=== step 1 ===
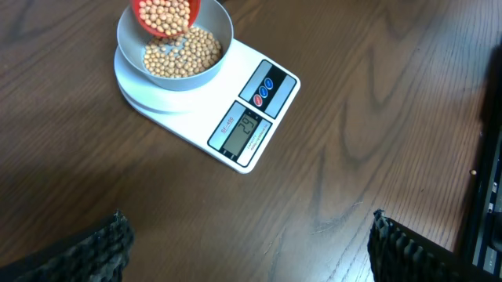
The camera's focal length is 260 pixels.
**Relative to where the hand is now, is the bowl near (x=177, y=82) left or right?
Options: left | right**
left

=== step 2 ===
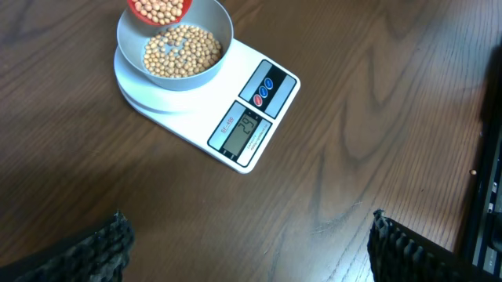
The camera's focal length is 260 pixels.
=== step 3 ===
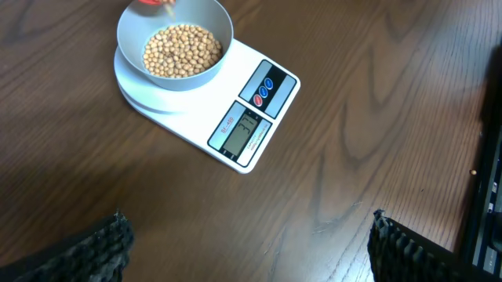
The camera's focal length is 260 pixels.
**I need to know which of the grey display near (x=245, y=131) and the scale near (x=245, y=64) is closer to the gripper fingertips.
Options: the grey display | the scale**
the grey display

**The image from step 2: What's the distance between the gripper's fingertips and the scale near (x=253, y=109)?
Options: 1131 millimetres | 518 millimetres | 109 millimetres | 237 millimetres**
237 millimetres

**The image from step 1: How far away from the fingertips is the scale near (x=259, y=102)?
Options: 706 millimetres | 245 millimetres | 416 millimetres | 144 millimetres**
245 millimetres

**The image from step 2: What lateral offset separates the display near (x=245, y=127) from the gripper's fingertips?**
10 millimetres left

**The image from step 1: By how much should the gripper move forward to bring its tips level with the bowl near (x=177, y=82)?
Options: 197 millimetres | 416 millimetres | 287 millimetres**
197 millimetres

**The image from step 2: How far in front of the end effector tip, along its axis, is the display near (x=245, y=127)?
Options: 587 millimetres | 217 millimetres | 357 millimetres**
217 millimetres

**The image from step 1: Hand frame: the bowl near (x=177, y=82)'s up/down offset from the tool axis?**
10 millimetres up

